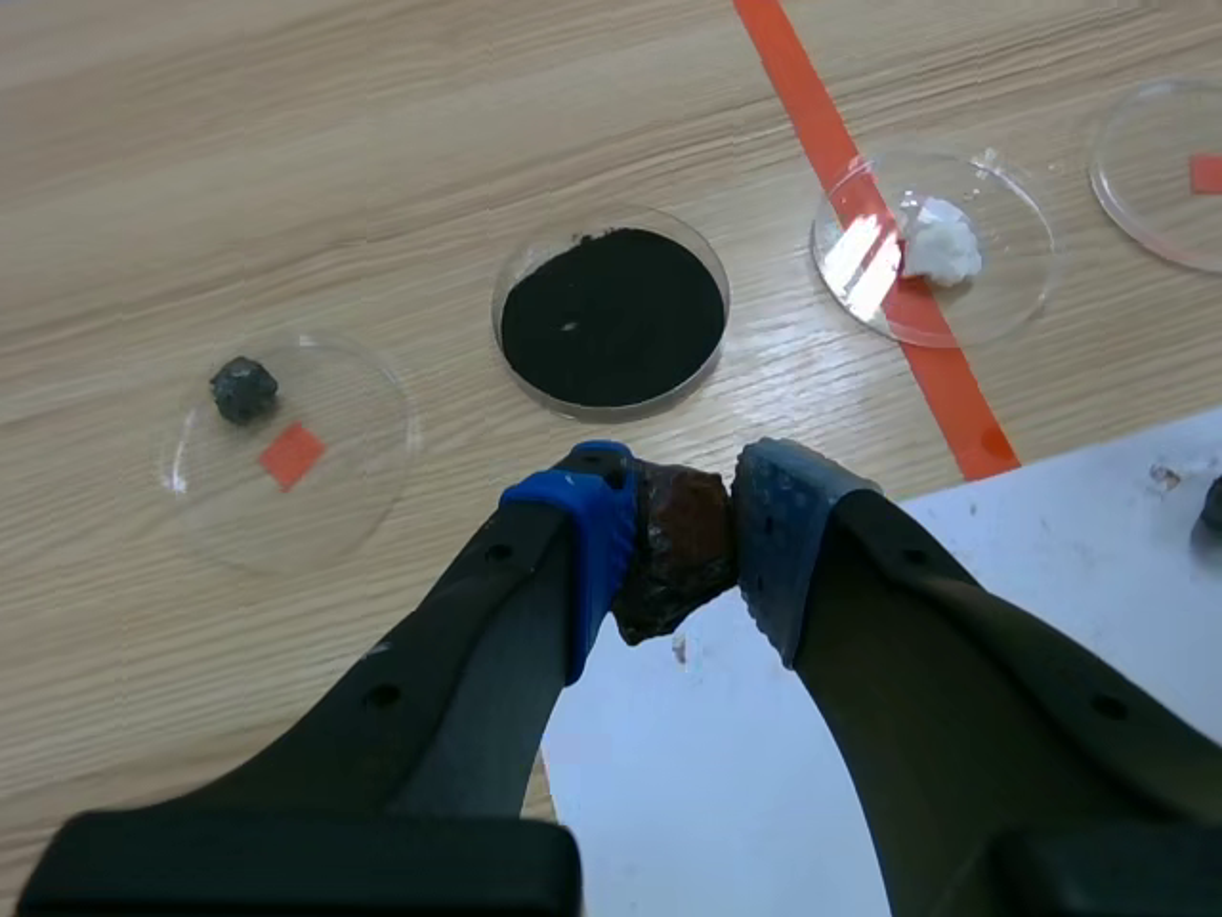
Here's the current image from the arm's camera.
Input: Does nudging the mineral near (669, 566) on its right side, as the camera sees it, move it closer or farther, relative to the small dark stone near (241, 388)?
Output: closer
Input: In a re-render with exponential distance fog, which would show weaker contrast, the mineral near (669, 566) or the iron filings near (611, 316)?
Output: the iron filings
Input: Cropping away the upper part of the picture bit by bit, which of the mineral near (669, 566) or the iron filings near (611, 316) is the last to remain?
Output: the mineral
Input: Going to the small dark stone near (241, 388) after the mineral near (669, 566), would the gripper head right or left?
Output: left
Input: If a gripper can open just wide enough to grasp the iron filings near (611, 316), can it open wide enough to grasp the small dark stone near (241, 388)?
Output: yes
